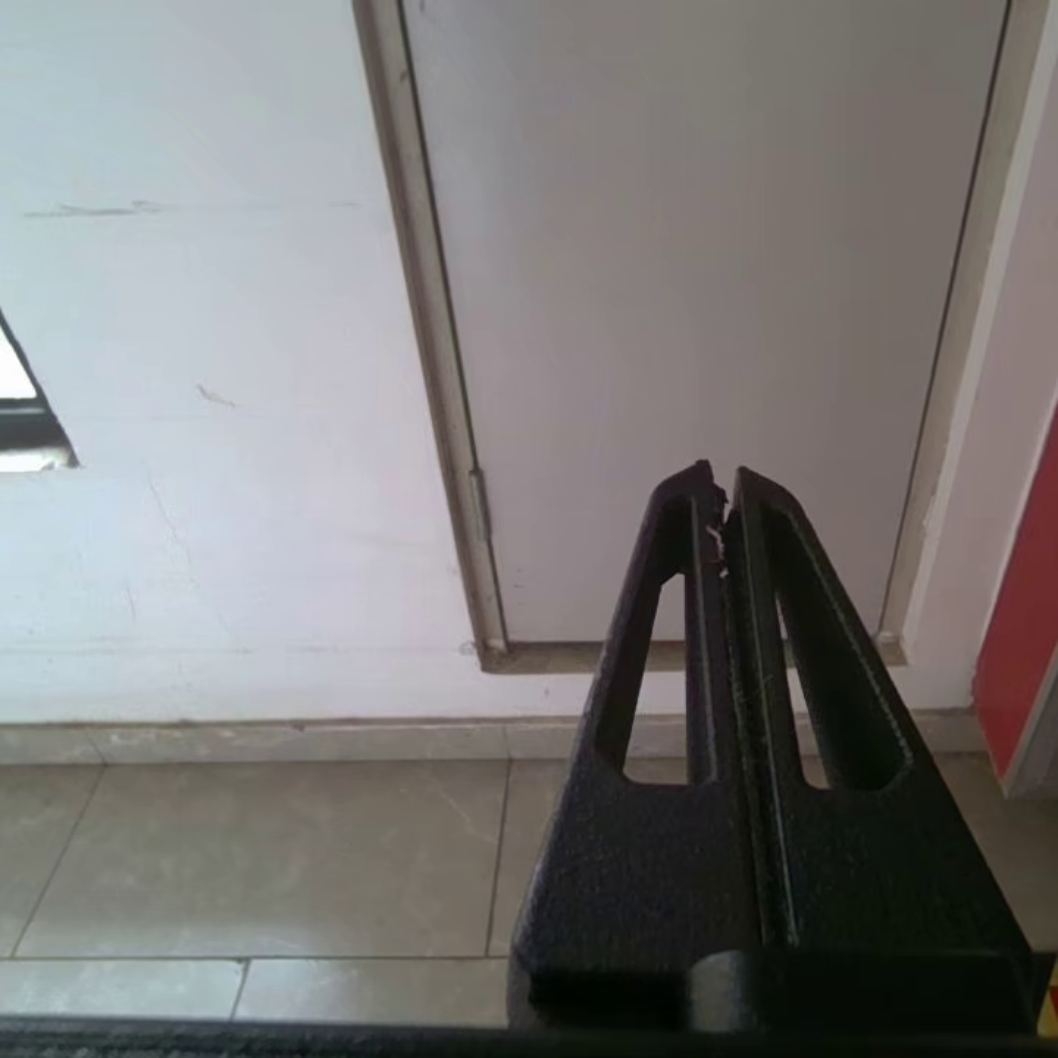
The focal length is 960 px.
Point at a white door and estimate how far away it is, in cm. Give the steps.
Location: (694, 296)
Opposite edges: (456, 320), (941, 320)
Size in pixels = 941 - 456 = 485 px
Actual size ≈ 49.8 cm
Distance = focal length · actual size / size in pixels = 960 · 49.8 / 485 = 98.6 cm
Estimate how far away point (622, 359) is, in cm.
101.2
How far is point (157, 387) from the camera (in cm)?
100.1
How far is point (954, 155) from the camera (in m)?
0.87
